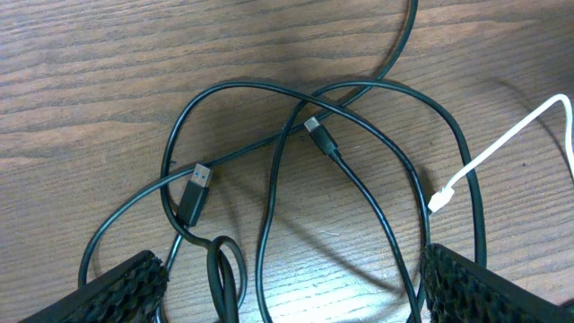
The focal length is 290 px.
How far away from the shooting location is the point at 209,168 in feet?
0.608

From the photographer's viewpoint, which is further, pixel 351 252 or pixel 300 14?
pixel 300 14

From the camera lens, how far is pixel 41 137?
20.0 cm

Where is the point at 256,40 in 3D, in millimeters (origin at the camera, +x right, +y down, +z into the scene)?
(-24, -88, 210)

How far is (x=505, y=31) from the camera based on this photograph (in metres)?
0.211

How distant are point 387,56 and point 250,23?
0.102 metres

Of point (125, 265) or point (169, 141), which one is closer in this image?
point (125, 265)

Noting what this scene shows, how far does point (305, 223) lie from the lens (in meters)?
0.193

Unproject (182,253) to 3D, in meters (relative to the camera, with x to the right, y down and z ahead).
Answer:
(-0.070, 0.060, 0.191)

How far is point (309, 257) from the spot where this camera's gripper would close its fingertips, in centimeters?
10.0

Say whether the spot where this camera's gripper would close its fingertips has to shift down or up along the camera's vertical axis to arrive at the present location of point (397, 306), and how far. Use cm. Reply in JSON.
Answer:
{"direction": "down", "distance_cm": 5.9}

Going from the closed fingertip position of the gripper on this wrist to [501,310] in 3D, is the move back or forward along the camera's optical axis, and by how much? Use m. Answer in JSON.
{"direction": "back", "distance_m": 0.035}

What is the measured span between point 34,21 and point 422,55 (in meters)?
0.284

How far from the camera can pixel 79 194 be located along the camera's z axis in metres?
0.195

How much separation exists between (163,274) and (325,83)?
0.519 feet

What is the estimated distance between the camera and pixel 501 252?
0.627 ft

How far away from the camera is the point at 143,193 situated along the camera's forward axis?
7.52 inches

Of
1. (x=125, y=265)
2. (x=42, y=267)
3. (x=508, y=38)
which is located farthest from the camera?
(x=508, y=38)

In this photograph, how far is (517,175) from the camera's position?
7.78 inches

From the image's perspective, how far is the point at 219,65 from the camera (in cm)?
20.7

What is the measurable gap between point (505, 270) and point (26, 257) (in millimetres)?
315

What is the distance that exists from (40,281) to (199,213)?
11.4 cm

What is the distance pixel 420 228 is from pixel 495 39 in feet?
0.488

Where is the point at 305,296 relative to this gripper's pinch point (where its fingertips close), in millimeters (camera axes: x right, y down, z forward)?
(11, 53, 92)

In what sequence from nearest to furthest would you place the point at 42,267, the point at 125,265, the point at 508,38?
the point at 125,265 → the point at 42,267 → the point at 508,38

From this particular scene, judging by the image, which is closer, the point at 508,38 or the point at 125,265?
the point at 125,265

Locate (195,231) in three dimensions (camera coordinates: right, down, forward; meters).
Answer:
(-0.062, 0.046, 0.192)
